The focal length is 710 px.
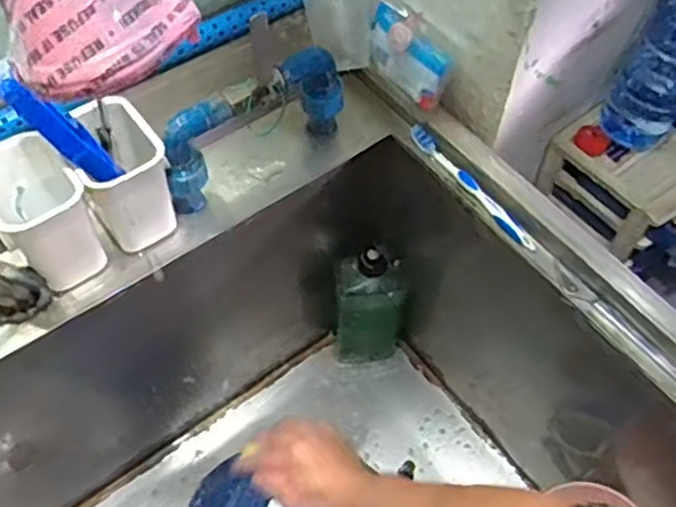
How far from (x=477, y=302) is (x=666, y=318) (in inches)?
16.82

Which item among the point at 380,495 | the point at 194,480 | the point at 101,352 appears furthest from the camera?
the point at 101,352

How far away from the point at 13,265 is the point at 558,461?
0.784 m

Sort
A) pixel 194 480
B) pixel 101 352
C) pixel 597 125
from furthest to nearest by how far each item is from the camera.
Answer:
pixel 101 352, pixel 194 480, pixel 597 125

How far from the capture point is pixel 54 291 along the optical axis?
0.654 m

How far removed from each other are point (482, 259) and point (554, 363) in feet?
0.610

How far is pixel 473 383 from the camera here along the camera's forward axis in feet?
3.497

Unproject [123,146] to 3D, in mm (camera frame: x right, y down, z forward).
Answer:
(-202, -101, 675)

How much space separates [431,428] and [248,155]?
49.6cm

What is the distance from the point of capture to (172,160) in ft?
2.105

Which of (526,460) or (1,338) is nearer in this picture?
(1,338)

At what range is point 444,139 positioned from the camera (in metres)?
0.745

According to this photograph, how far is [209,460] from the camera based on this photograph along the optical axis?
3.255 ft

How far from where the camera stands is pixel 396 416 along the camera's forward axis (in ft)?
3.352

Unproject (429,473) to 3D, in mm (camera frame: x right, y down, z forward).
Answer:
(129, 308, 987)

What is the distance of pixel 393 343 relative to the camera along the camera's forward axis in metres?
1.077

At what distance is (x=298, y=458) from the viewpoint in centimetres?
67.0

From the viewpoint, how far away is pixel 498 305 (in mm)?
1034

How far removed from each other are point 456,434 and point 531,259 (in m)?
0.406

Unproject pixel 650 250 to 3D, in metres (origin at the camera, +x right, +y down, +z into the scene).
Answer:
(0.385, -0.004, 0.860)

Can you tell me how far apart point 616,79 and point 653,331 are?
357 millimetres

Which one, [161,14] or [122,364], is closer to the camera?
[161,14]

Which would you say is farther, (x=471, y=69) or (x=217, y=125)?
(x=471, y=69)
